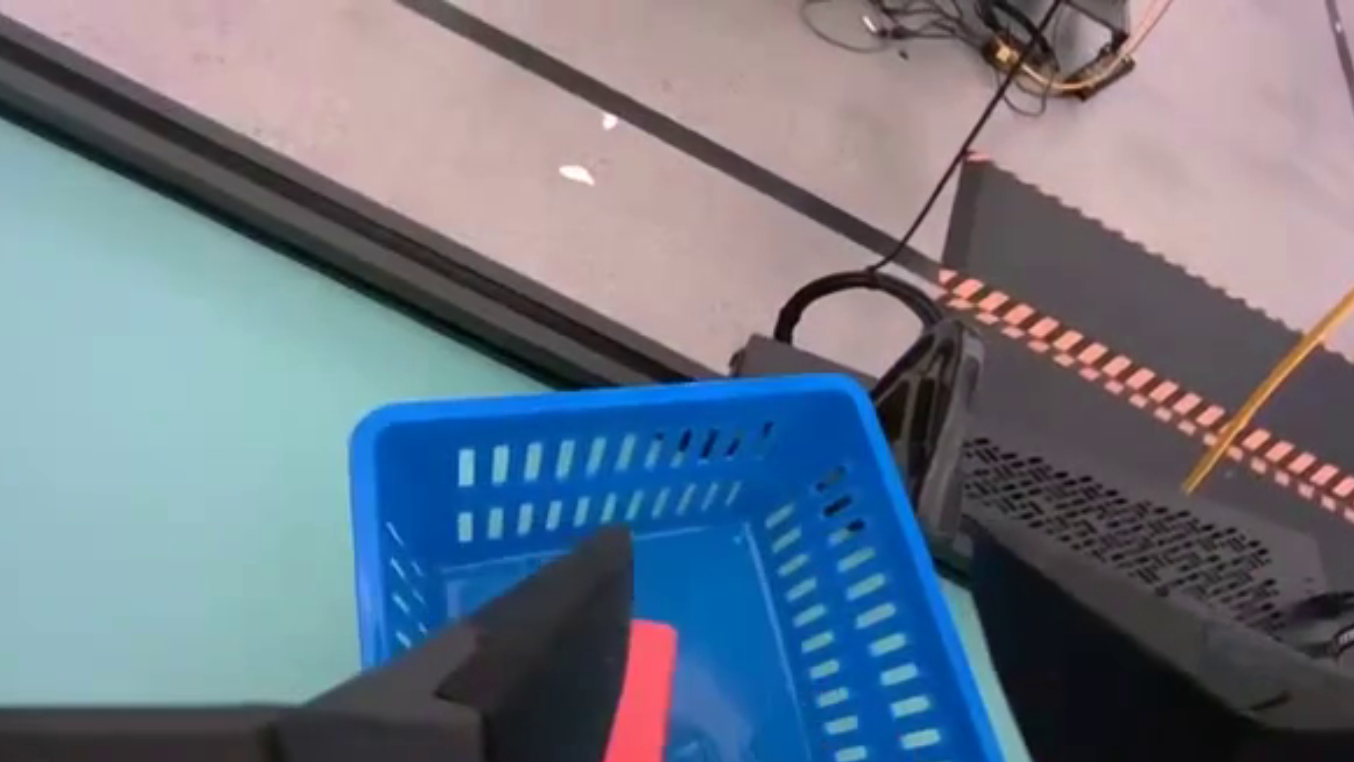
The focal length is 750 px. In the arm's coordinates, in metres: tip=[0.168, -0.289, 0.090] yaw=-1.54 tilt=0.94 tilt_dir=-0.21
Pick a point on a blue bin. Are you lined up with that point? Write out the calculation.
Blue bin: pixel (833, 742)
Where the gripper would land if it went straight down: (679, 662)
Error right in the picture: about 0.047 m
Error up in the picture: about -0.011 m
Picture right, in the arm's axes = (cos(yaw), sin(yaw)) = (cos(-1.54), sin(-1.54)) = (0.031, -1.000)
Picture up, in the arm's axes = (-sin(yaw), cos(yaw)) = (1.000, 0.031)
Move = error right * picture right + error up * picture up = 0.047 * (0.031, -1.000) + (-0.011) * (1.000, 0.031) = (-0.010, -0.047) m
Target = tip + move = (0.168, -0.289) + (-0.010, -0.047) = (0.158, -0.336) m
Distance to move = sqrt((-0.010)^2 + (-0.047)^2) = 0.048 m
Lined up (within 0.02 m)? 0.048 >= 0.02, so no
